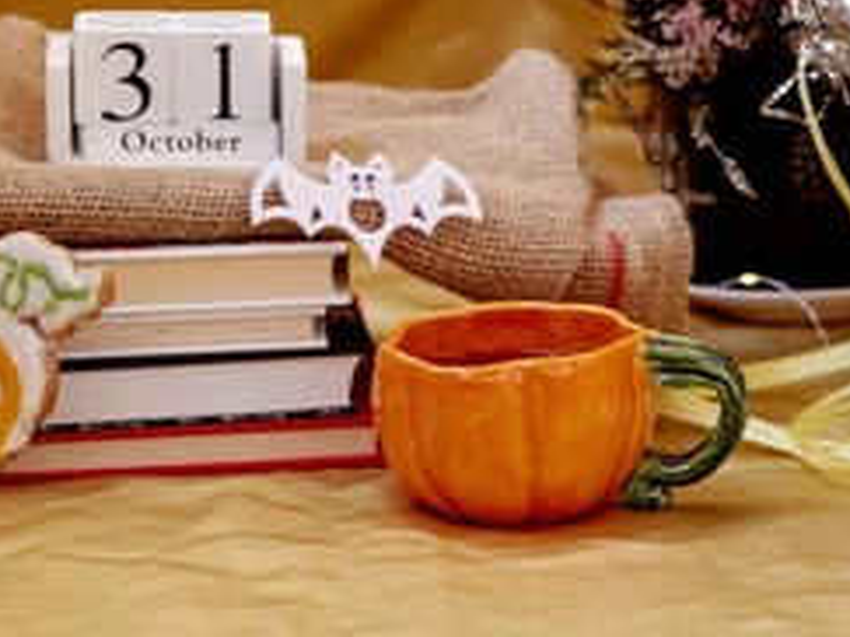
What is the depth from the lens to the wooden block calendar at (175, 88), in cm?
223.2
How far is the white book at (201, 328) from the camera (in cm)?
219.9
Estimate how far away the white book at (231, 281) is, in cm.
219.4
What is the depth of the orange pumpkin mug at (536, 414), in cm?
209.9
